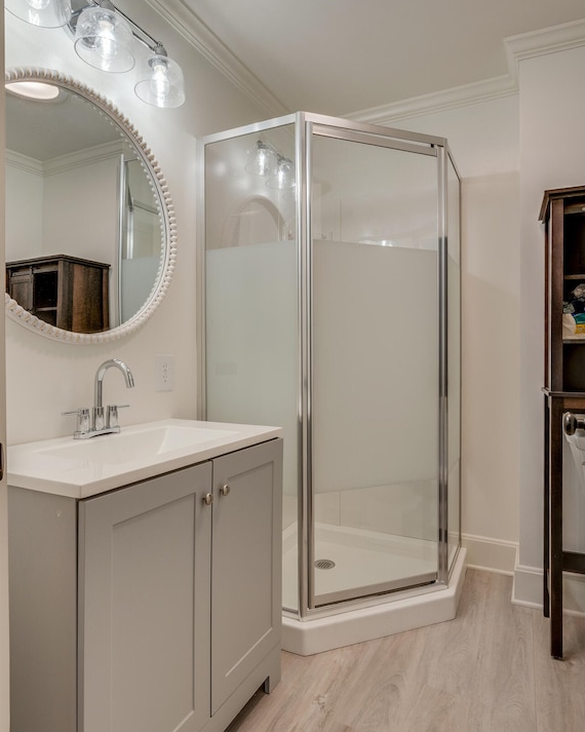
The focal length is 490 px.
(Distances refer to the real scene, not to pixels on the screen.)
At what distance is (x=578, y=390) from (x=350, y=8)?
1.82m

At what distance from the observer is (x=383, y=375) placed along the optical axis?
6.70ft

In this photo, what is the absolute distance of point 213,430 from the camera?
5.60 ft

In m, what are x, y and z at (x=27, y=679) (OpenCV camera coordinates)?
(-0.55, 0.66, 1.01)

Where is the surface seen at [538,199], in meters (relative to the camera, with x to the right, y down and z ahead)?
(1.12, -0.75, 2.20)

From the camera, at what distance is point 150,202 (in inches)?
74.4

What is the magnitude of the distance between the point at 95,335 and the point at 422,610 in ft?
5.52

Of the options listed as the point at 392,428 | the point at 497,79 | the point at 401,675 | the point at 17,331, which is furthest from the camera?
the point at 497,79

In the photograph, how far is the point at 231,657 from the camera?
1.38 meters

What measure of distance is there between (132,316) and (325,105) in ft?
5.82

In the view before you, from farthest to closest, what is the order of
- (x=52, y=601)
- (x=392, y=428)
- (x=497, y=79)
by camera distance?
(x=497, y=79)
(x=392, y=428)
(x=52, y=601)

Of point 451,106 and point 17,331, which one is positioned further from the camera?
point 451,106

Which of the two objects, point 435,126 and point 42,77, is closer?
point 42,77

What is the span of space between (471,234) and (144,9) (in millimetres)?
1787

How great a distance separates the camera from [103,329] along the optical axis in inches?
65.9

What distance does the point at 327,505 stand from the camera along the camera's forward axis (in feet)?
6.75

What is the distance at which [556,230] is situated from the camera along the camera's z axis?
1.85 m

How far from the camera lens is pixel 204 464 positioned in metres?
1.28

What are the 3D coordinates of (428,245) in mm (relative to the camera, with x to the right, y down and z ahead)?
(599, -526, 2139)

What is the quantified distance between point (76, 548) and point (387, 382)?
4.60 ft

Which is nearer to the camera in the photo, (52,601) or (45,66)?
(52,601)

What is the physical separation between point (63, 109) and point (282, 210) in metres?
0.82

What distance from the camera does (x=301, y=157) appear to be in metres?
1.93
